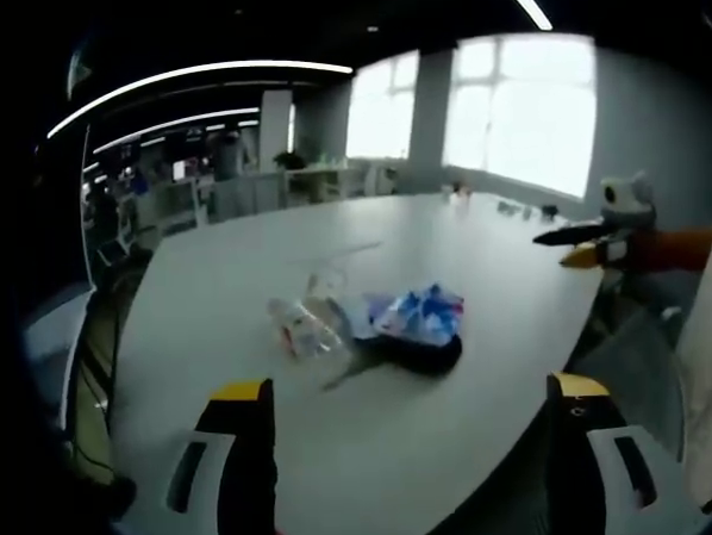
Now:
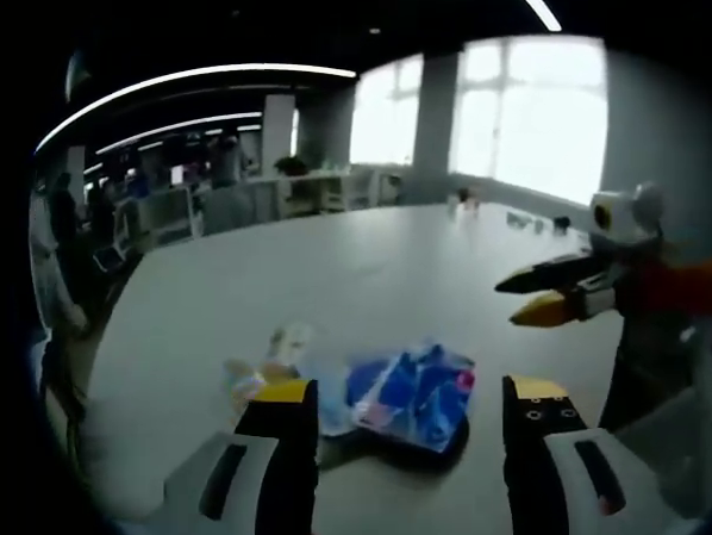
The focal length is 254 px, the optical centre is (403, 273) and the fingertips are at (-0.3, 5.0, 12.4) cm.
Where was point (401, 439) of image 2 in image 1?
[412, 339]
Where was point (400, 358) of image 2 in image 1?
[407, 294]
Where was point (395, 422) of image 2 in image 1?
[408, 326]
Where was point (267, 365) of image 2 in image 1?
[308, 299]
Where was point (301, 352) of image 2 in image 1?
[333, 290]
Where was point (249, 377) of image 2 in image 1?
[295, 305]
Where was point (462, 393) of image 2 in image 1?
[455, 317]
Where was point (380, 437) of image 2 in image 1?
[396, 339]
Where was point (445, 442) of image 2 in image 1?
[444, 343]
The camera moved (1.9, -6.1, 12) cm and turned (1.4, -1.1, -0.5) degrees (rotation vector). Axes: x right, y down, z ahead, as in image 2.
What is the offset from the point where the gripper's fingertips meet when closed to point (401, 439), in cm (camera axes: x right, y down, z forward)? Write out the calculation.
Same point in image 1: (412, 339)
Lens distortion: too large to triangulate
Estimated depth ≈ 19.9 cm
Right of the camera ≈ -0.1 cm
Down from the camera ≈ 15.3 cm
Offset = (right, down, depth) - fingertips = (-0.1, 15.3, 19.9) - (-0.3, 5.0, 12.4) = (0.2, 10.3, 7.5) cm
Between the fingers? no
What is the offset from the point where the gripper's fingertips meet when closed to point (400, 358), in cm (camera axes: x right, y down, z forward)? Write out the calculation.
Same point in image 1: (407, 294)
Lens distortion: small
With the camera's turn undone = (407, 294) rotated by (-1.4, 1.1, 0.5) degrees = (412, 300)
Shift in y = 300 - 358 = -58 px
Pixels from centre = 300 - 273 = 27 px
Depth = (focal length * move down - pixels from centre * move ahead) / shift = (254 * (-6.1) - 27 * 12) / (-58) = (-1549.4 - 324) / (-58) = -1873.4 / (-58) = 32.3 cm
Right of the camera ≈ -0.3 cm
Down from the camera ≈ 11.1 cm
Offset = (right, down, depth) - fingertips = (-0.3, 11.1, 32.3) - (-0.3, 5.0, 12.4) = (0.0, 6.1, 19.9) cm
Between the fingers? no
